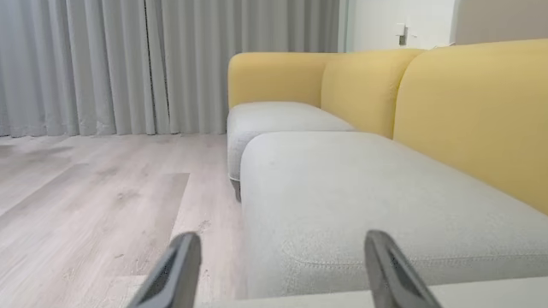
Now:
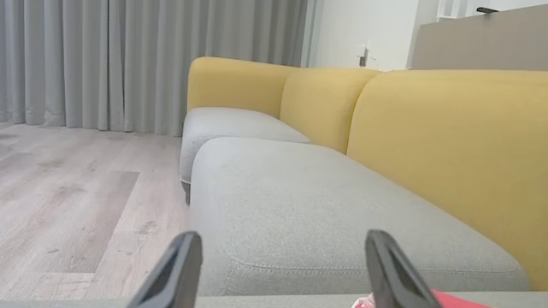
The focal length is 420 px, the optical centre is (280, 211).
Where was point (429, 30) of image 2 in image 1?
[471, 1]
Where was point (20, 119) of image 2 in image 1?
[75, 131]
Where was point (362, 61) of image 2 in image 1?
[402, 40]
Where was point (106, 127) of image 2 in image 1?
[154, 132]
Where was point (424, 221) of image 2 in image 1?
[482, 205]
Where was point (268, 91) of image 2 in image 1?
[307, 80]
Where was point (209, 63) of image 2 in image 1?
[246, 59]
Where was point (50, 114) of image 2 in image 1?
[101, 123]
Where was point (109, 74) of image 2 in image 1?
[152, 79]
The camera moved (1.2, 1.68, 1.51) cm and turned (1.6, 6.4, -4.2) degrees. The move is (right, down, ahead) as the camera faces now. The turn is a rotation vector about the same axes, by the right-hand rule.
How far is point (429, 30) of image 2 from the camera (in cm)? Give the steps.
Match in image 1: (471, 1)
Lens distortion: small
Corrected for the turn = (471, 1) rotated by (-1.6, -6.4, 4.2) degrees = (428, 36)
Parallax in y = 36 − 30 = 6 px, too small to triangulate
Estimated depth ≈ 173.7 cm
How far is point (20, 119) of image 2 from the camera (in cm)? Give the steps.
Match in image 1: (75, 131)
Lens distortion: small
Corrected for the turn = (75, 131) rotated by (-1.6, -6.4, 4.2) degrees = (21, 121)
Parallax in y = 121 − 119 = 2 px, too small to triangulate
Estimated depth ≈ 326.9 cm
